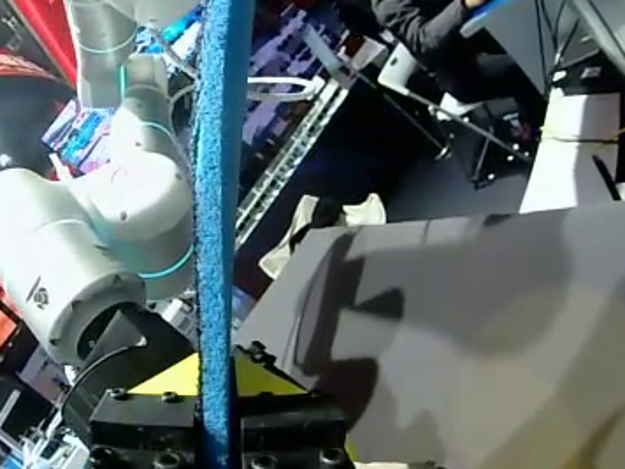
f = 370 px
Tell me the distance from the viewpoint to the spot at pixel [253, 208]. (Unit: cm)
About 241.9 cm from the camera.
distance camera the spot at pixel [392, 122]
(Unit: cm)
Close to 261.7 cm.
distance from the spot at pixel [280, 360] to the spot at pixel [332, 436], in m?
I get 0.545 m.
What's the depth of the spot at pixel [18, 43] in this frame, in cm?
Its depth is about 348.7 cm.
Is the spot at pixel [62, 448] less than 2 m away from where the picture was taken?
no
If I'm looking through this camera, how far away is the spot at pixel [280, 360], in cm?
Somewhere near 59.4 cm.
